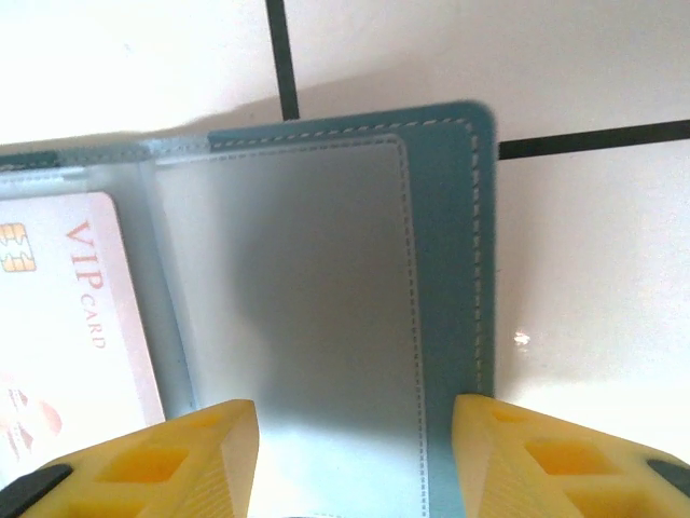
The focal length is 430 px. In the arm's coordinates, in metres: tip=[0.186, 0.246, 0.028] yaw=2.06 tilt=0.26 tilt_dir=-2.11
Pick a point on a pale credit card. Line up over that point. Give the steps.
Pale credit card: pixel (78, 382)
Going straight down, the gripper lands at: (356, 409)
Error right in the image ≈ -0.073 m
Error up in the image ≈ 0.001 m
Image right, in the arm's axes = (cos(yaw), sin(yaw)) = (cos(2.06), sin(2.06)) = (-0.470, 0.883)
Image up, in the arm's axes = (-sin(yaw), cos(yaw)) = (-0.883, -0.470)
Move = error right * image right + error up * image up = -0.073 * (-0.470, 0.883) + 0.001 * (-0.883, -0.470) = (0.033, -0.065) m
Goal = tip + move = (0.186, 0.246) + (0.033, -0.065) = (0.219, 0.181) m
Distance to move = sqrt(0.033^2 + (-0.065)^2) = 0.073 m
Already lined up (within 0.02 m)? 0.073 >= 0.02, so no
